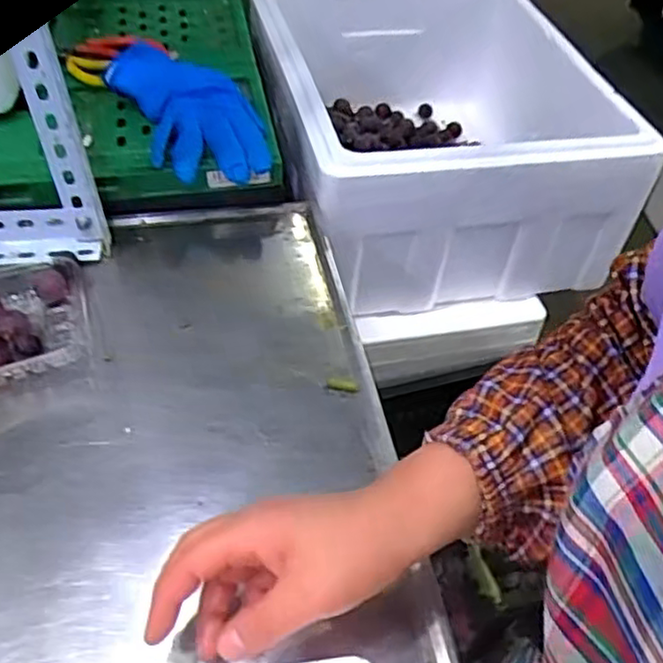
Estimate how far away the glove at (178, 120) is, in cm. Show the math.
Edges: (147, 42), (229, 179)
True size: about 15.4 cm
Size in the image = sqrt((229 - 147)^2 + (179 - 42)^2) = 160 px
Focal length: about 690 px
Depth = focal length * true size / size in the image = 690 * 15.4 / 160 = 66.4 cm
